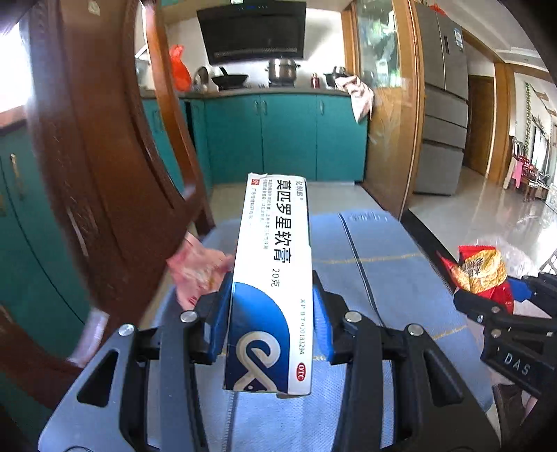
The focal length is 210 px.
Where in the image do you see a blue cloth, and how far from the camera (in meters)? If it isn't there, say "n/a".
(x=393, y=278), 0.27m
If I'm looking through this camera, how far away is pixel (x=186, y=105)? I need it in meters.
1.05
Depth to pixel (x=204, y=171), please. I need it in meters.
1.42
